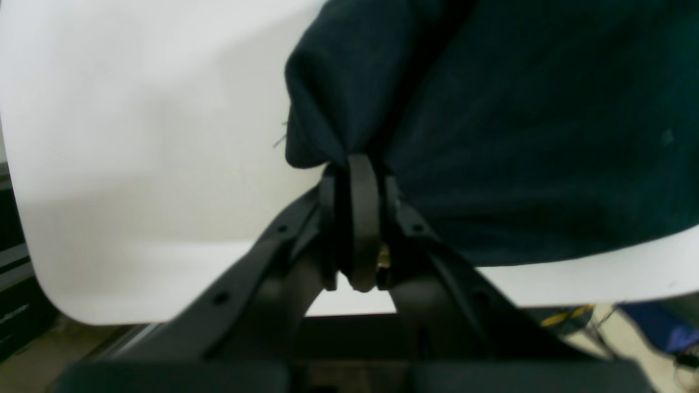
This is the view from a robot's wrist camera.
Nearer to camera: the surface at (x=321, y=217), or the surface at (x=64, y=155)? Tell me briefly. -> Should be the surface at (x=321, y=217).
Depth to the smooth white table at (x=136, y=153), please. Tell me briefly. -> Around 21.6 cm.
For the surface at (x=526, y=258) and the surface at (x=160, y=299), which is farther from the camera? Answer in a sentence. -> The surface at (x=160, y=299) is deeper.
